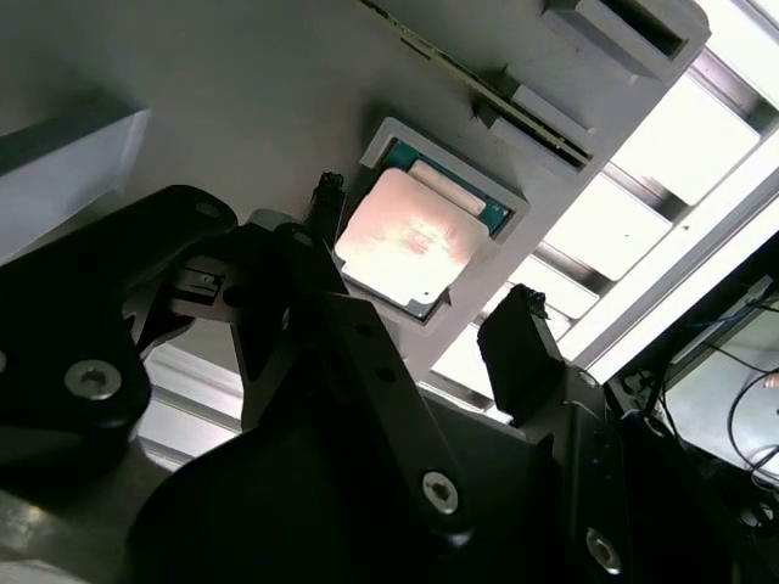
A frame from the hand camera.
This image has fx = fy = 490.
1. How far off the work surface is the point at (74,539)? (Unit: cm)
13.7 centimetres
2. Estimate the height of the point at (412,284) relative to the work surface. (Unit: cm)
1.9 centimetres
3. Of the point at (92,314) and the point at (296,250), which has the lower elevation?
the point at (296,250)
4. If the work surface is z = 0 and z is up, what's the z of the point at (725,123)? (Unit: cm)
0.0 centimetres
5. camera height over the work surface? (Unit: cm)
16.6 centimetres
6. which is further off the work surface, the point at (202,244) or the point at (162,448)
the point at (202,244)
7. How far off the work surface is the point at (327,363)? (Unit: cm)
10.4 centimetres
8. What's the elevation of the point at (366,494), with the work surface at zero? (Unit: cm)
12.7 centimetres
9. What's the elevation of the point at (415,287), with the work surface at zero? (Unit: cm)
1.9 centimetres
